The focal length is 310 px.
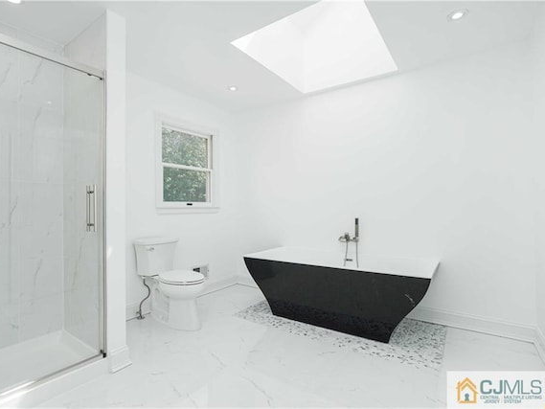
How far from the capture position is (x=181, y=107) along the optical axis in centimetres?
350

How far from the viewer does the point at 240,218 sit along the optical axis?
424cm

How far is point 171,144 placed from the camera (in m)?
3.47

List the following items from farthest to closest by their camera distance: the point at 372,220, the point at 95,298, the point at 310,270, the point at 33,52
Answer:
1. the point at 372,220
2. the point at 310,270
3. the point at 95,298
4. the point at 33,52

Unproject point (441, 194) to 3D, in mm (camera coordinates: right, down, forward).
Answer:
(1541, -88, 2883)

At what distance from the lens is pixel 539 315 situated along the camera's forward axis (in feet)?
7.92

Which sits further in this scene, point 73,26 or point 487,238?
point 487,238

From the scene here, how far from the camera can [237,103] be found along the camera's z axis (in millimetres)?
3919

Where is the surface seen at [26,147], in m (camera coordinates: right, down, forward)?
(-1.81, -0.42, 2.21)

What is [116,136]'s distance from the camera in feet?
6.90

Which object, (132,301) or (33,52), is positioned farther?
(132,301)

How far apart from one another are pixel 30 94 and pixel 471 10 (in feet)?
10.4

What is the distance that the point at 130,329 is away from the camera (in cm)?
266

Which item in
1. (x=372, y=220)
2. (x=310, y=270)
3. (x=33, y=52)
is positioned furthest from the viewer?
(x=372, y=220)

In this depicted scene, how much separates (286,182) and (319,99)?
3.43ft

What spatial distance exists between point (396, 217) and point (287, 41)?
2116 millimetres

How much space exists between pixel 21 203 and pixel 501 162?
3792mm

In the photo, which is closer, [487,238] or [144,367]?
[144,367]

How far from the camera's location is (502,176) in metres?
2.64

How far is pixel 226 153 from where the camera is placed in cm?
415

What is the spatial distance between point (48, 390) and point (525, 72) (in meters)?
4.02

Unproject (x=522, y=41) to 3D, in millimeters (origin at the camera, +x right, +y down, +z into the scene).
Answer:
(2012, -1313, 2559)

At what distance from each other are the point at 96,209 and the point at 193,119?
1919mm
